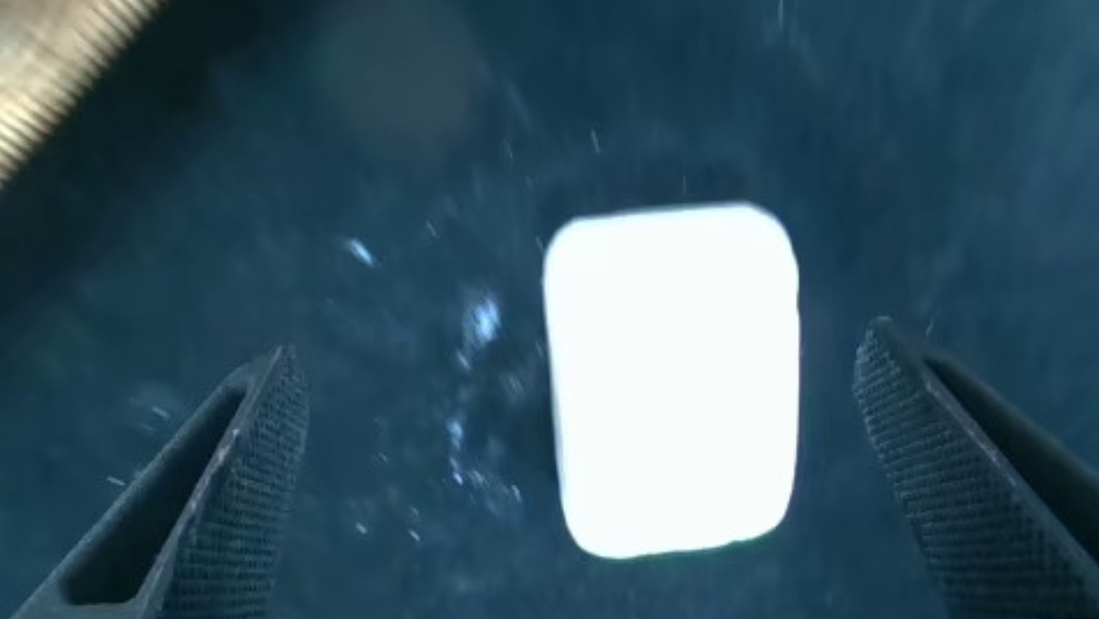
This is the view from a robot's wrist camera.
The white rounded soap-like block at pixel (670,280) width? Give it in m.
0.060 m
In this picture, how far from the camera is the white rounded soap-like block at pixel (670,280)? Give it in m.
0.172 m
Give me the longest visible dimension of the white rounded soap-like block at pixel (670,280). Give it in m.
0.088 m
